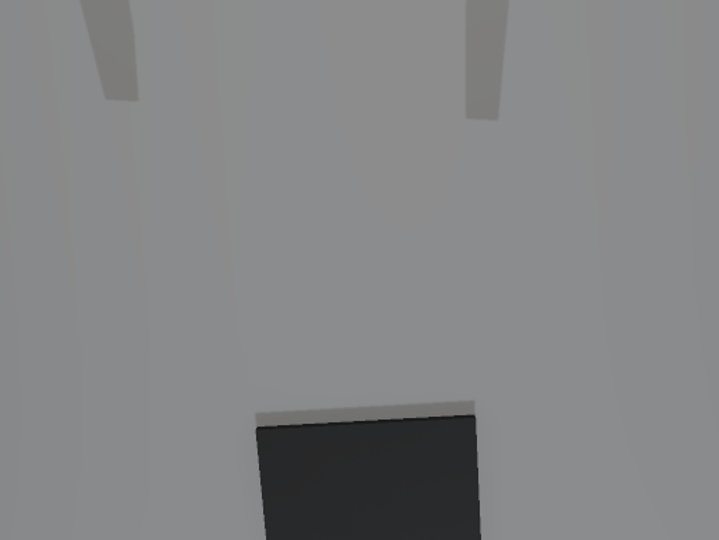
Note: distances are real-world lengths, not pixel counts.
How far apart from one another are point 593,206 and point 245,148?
9.7cm

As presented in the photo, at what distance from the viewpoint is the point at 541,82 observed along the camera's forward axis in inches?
7.58

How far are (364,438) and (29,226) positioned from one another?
112mm

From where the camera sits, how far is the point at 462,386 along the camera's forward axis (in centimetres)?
20.5

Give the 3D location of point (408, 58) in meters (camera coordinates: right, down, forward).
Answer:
(0.013, -0.056, 0.193)

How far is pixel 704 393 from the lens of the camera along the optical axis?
20.2cm

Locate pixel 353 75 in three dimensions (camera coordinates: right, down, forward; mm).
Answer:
(-2, -52, 195)

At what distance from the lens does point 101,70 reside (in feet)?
0.649

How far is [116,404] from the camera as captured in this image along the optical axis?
211mm

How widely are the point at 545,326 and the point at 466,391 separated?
0.096ft

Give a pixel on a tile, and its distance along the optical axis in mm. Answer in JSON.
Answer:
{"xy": [372, 522], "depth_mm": 209}

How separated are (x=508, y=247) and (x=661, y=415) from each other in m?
0.067

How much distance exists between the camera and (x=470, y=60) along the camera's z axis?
7.58 inches

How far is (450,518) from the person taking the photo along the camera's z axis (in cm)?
20.8

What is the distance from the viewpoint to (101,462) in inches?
8.41
